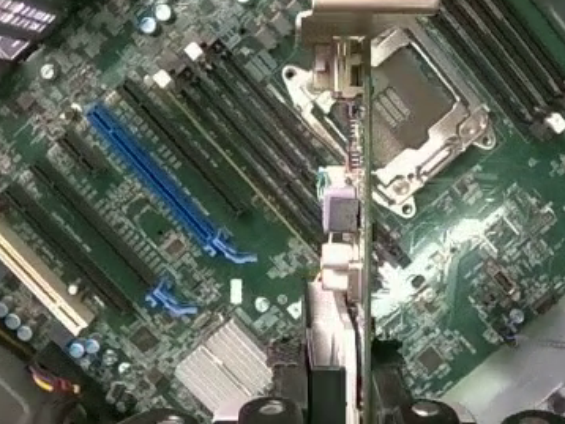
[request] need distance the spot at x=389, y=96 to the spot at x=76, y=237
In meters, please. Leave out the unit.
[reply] 0.180
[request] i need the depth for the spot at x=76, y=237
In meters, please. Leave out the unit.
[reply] 0.333
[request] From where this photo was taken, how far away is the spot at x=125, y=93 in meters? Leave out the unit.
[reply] 0.310
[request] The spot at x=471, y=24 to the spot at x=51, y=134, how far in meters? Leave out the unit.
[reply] 0.224
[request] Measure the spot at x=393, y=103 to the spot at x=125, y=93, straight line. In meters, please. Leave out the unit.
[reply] 0.136
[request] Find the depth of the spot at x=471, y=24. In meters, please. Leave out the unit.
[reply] 0.311
